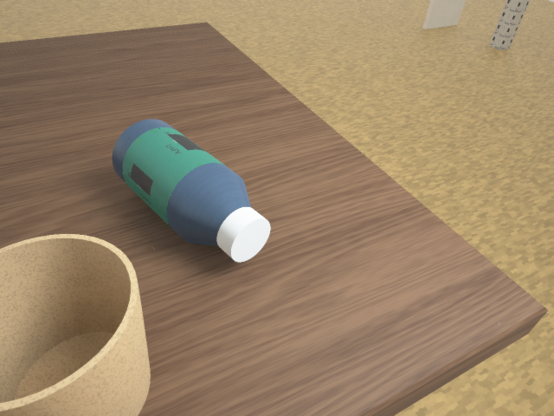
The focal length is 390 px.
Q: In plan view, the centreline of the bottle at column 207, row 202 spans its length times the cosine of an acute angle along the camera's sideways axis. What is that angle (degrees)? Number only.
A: 47
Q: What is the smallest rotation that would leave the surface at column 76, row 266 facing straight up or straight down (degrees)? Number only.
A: 85
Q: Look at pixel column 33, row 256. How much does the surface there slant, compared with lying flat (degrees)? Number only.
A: 86
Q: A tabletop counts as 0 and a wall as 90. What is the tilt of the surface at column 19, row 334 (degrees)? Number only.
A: 85
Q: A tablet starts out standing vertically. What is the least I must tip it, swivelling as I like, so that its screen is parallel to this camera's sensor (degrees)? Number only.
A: 41
